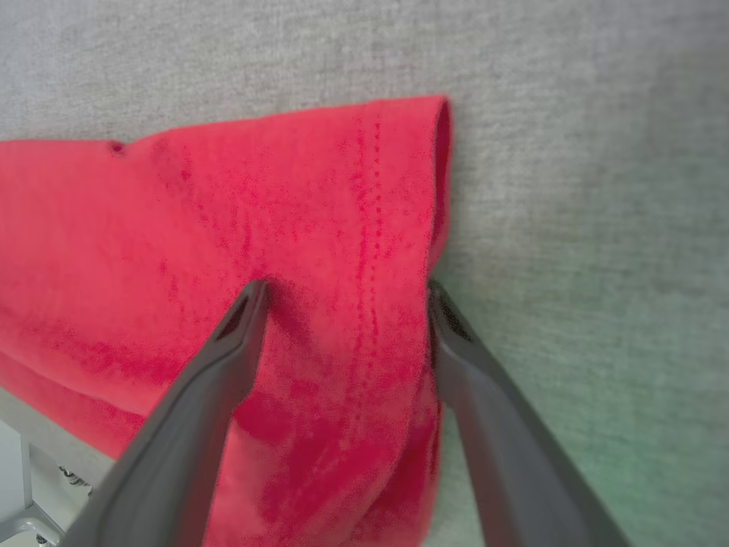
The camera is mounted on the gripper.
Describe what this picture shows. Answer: Two dark gripper fingers are at a hemmed edge of a folded red cloth lying on a grey fabric-like surface.
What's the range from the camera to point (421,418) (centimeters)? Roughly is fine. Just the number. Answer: 10
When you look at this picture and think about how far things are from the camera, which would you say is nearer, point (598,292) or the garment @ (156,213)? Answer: point (598,292)
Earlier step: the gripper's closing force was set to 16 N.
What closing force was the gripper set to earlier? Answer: The gripper's closing force was set to 16 N.
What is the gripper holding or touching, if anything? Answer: A piece of red fabric
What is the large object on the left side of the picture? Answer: It is a folded piece of red cloth with a stitched hem.
